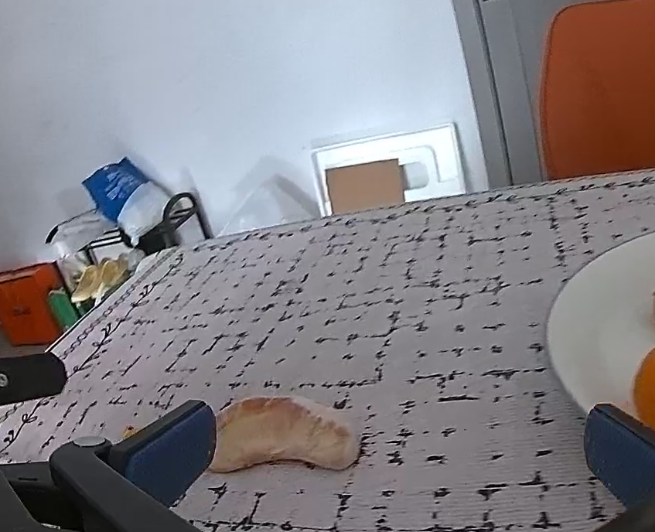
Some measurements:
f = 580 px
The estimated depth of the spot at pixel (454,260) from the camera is 41 centimeters.
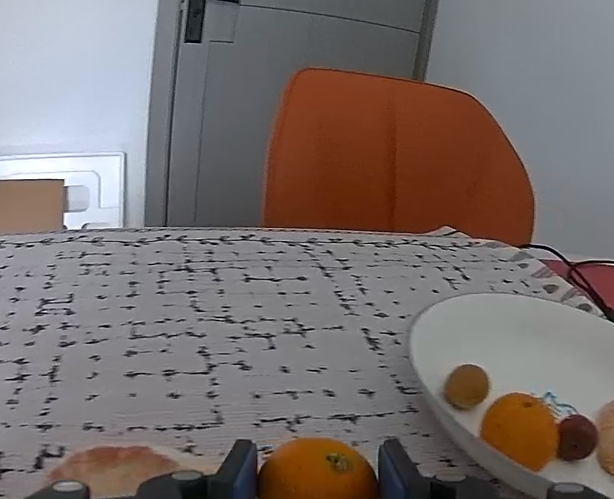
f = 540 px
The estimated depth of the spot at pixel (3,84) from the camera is 140 centimeters.
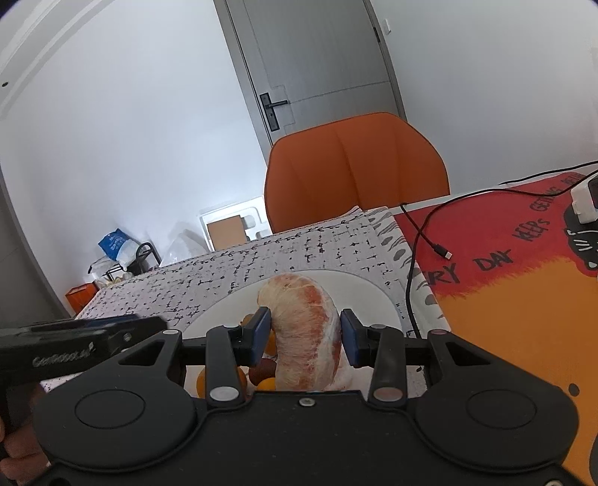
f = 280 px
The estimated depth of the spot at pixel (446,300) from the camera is 24 centimeters.
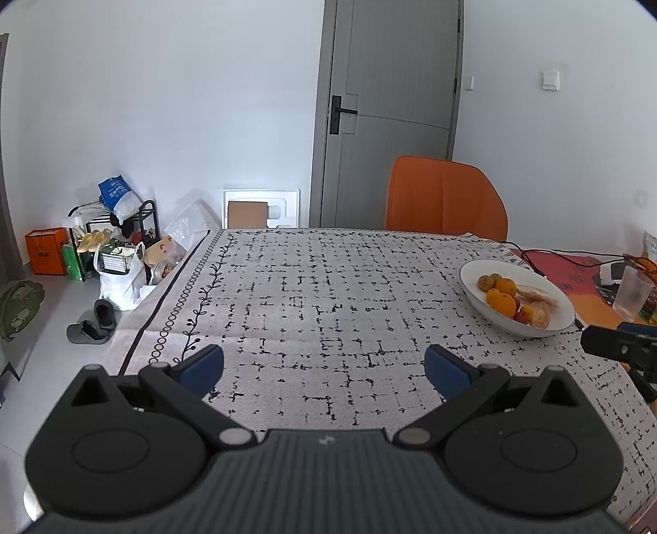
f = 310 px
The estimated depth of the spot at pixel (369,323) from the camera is 37 centimeters.
